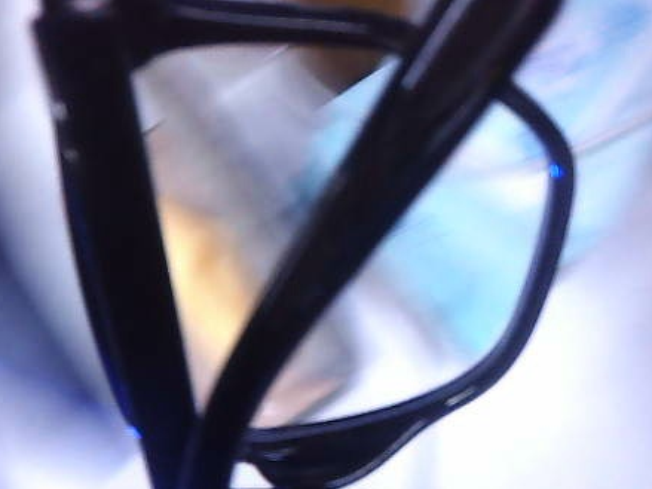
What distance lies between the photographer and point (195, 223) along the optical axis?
33.7cm

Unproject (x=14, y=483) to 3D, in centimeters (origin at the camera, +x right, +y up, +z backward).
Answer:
(-14.4, -11.0, -30.0)

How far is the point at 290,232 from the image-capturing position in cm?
33.2

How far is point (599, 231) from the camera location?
0.280 m

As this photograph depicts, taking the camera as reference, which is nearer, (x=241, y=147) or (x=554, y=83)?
(x=554, y=83)

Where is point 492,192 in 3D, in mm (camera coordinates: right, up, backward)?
(68, 21, -286)

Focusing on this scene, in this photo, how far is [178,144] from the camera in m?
0.353

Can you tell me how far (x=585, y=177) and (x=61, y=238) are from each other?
0.814 ft

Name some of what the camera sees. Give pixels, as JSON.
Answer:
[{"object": "glasses", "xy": [320, 299]}]

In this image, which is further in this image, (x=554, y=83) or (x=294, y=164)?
(x=294, y=164)

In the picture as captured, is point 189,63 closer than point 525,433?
No

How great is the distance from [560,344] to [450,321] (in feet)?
0.181

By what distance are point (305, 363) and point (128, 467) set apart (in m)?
0.093

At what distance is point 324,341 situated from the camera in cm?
31.1

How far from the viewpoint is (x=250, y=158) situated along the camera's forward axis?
0.347m

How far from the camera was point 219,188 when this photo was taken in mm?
343

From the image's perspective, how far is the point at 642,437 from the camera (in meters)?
0.289

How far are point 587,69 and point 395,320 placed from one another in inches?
5.25
